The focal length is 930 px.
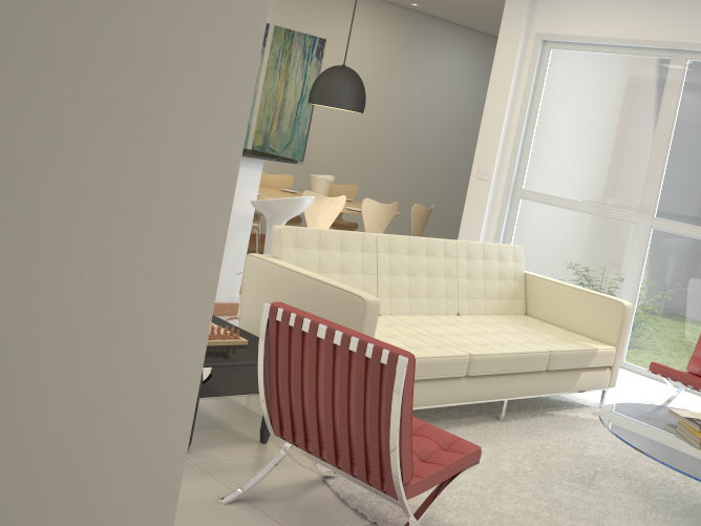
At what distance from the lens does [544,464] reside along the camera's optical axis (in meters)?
5.00

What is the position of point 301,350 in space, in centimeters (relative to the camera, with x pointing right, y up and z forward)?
(-19, -33, 355)

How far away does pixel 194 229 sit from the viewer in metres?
1.99

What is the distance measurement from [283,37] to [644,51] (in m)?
4.28

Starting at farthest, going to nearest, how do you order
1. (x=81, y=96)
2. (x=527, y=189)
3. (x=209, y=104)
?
(x=527, y=189) → (x=209, y=104) → (x=81, y=96)

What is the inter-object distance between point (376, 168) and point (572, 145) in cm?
416

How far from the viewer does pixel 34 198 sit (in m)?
1.71

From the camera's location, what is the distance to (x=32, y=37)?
64.2 inches

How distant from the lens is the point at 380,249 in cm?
576

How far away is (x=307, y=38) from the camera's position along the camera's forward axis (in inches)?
425

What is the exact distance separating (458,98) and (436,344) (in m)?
8.21

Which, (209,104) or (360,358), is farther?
(360,358)

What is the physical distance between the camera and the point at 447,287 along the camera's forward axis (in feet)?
20.4

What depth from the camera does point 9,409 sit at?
5.87 ft

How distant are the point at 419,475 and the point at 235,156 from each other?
1.87m

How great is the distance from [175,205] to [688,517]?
3.63m

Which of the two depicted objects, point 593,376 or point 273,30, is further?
point 273,30

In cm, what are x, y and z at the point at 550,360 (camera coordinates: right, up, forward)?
(120, -58, 580)

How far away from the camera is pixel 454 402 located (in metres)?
5.24

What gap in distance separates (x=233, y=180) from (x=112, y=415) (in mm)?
562

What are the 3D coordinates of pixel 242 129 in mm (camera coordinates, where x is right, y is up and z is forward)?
(-236, 293, 2018)

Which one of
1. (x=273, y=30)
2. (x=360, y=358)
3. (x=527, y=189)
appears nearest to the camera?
(x=360, y=358)
